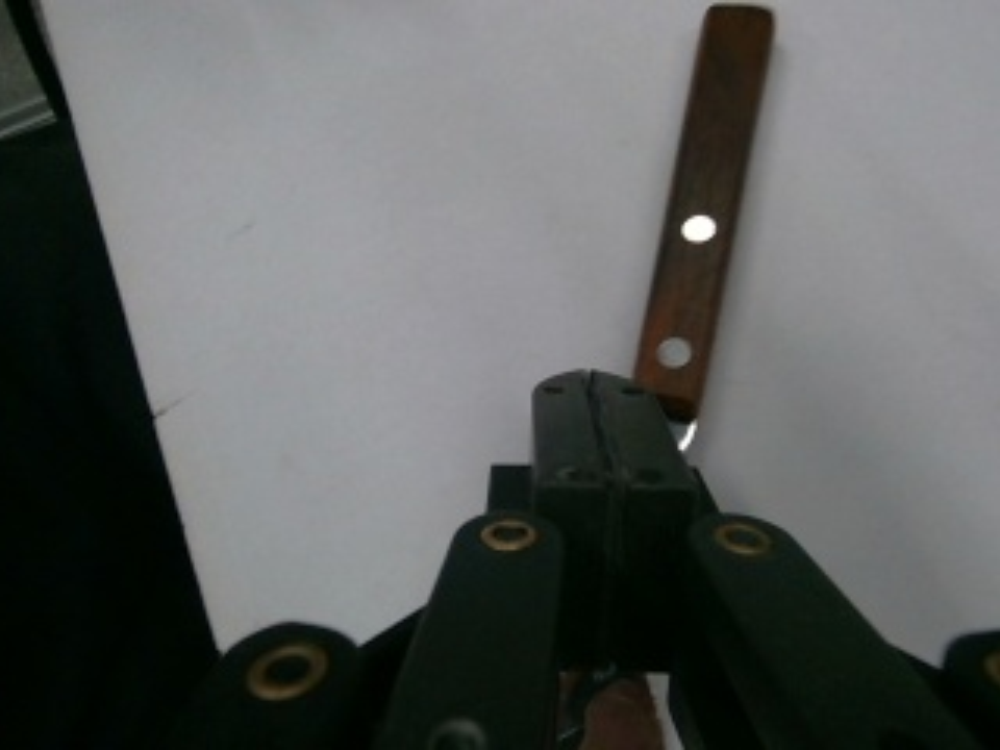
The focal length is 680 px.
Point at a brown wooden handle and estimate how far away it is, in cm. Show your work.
Position in the image: (701, 204)
Edge pixels: (669, 204), (737, 218)
Size in the image = √((737 − 669)² + (218 − 204)²) = 69 px
Physical size ≈ 1.3 cm
Distance from the camera = focal length × physical size ÷ size in the image = 680 × 1.3 ÷ 69 = 12.8 cm
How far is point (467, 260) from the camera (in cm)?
14.7
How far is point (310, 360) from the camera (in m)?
0.142
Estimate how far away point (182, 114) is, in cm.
17.3
